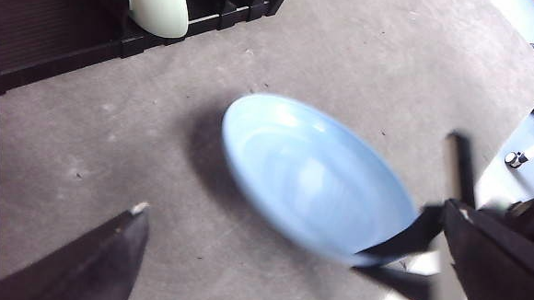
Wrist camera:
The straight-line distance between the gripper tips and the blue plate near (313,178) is 31.0 centimeters.
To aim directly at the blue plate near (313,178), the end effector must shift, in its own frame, down.
